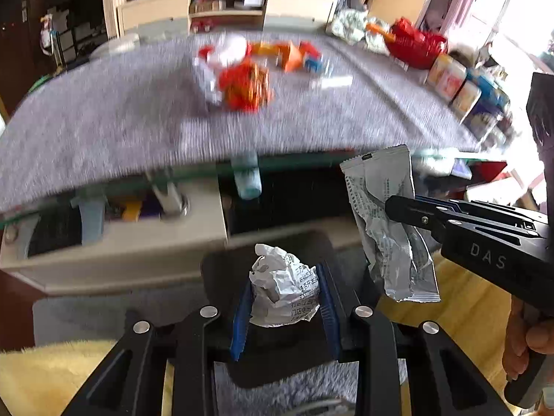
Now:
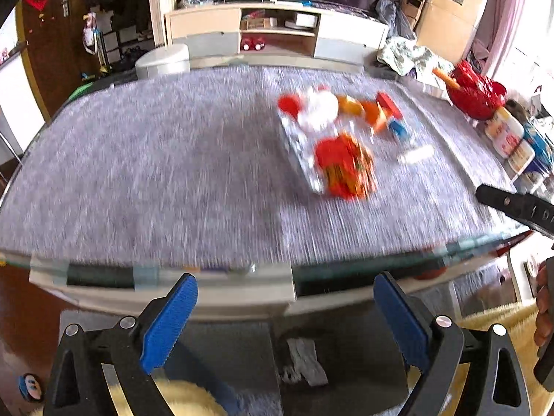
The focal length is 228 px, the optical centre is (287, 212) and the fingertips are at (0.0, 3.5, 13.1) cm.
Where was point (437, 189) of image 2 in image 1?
[354, 108]
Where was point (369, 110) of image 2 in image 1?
[284, 50]
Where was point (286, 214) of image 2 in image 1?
[188, 126]
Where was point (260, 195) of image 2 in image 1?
[170, 118]
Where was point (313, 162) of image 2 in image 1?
[214, 85]
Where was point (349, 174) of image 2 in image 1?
[242, 86]
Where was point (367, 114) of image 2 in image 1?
[282, 55]
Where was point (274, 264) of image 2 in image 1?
[172, 163]
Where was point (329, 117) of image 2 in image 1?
[237, 56]
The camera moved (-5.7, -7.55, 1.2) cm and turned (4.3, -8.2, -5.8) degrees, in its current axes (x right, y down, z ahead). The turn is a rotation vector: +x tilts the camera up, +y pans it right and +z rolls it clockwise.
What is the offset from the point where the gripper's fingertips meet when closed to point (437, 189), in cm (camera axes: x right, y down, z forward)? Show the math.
Match in image 1: (354, 108)
Lens distortion: too large to triangulate
Depth ≈ 24.5 cm
Right of the camera ≈ 19.3 cm
Down from the camera ≈ -2.9 cm
Offset = (right, down, depth) − fingertips = (19.3, -2.9, 24.5) − (0.0, 3.5, 13.1) = (19.3, -6.4, 11.4) cm
Is that point where the fingertips would close? no
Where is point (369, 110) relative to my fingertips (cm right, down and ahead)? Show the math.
Match in image 1: (284, 50)
Lens distortion: too large to triangulate
Depth ≈ 27.1 cm
Right of the camera ≈ 11.0 cm
Down from the camera ≈ -13.7 cm
Offset = (right, down, depth) − fingertips = (11.0, -13.7, 27.1) − (0.0, 3.5, 13.1) = (11.0, -17.2, 14.0) cm
Is that point where the fingertips would close? no
